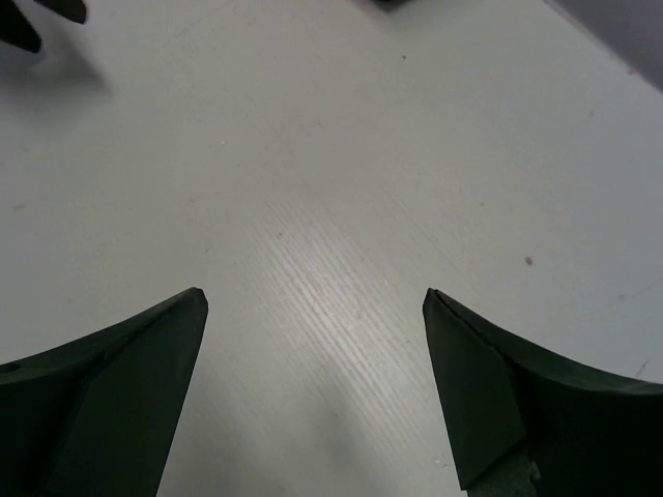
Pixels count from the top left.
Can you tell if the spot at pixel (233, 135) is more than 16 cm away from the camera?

yes

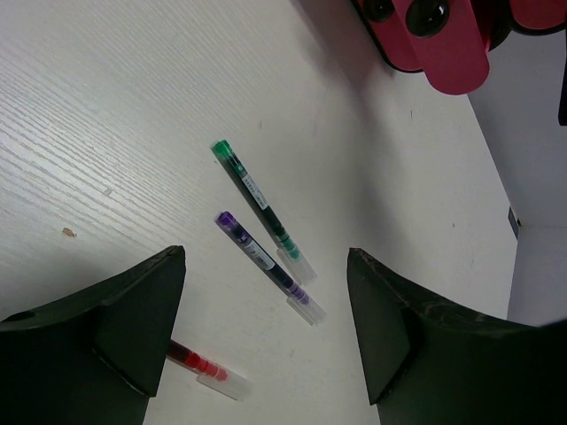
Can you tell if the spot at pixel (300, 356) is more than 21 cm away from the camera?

yes

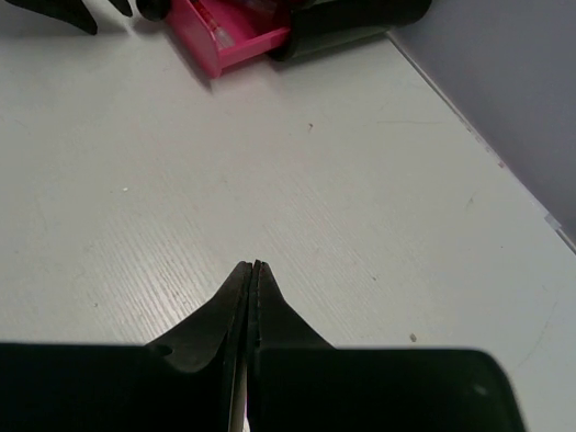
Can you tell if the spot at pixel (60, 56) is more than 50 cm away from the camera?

no

